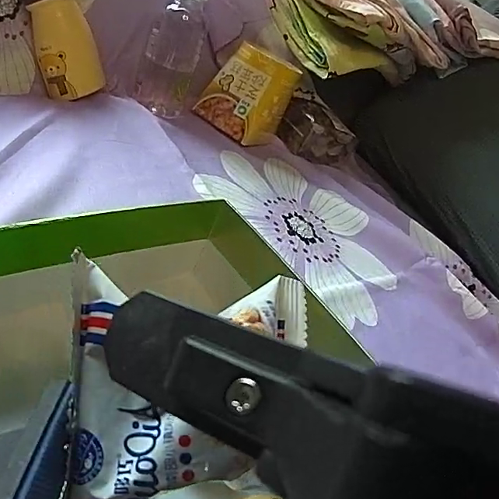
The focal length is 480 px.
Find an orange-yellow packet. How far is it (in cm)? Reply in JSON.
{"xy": [246, 101], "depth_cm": 54.3}
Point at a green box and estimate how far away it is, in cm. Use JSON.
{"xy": [0, 308], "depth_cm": 26.0}
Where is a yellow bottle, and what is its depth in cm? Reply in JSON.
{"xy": [64, 45], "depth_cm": 46.2}
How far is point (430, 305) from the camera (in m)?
0.48
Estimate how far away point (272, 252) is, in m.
0.29
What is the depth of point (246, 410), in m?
0.06
